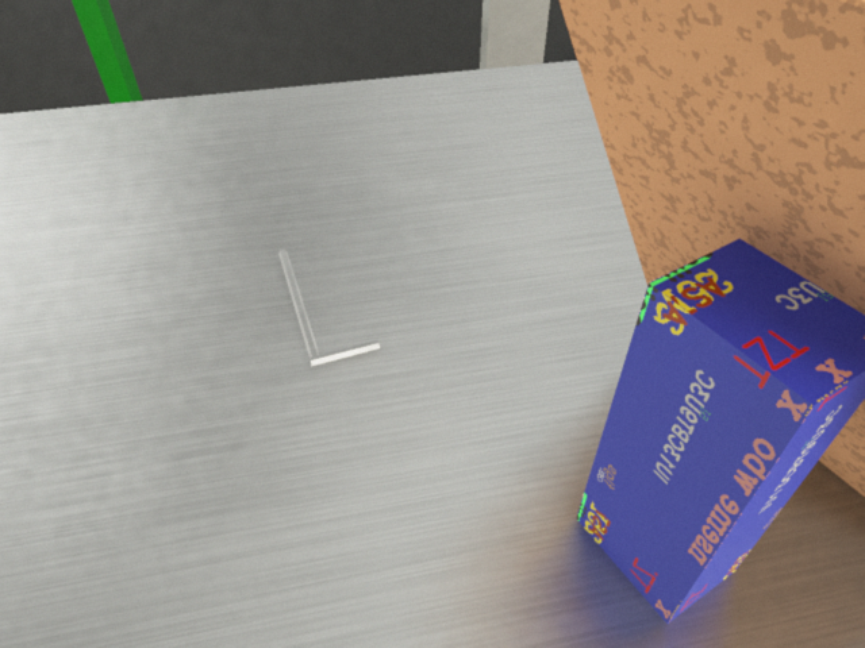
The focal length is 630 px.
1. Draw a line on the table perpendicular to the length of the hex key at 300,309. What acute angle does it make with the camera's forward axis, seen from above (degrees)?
70°
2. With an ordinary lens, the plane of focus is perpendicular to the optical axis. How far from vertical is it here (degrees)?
45°
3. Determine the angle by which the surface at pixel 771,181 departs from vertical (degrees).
29°
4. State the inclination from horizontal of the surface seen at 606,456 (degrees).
90°
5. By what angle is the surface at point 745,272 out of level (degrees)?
0°
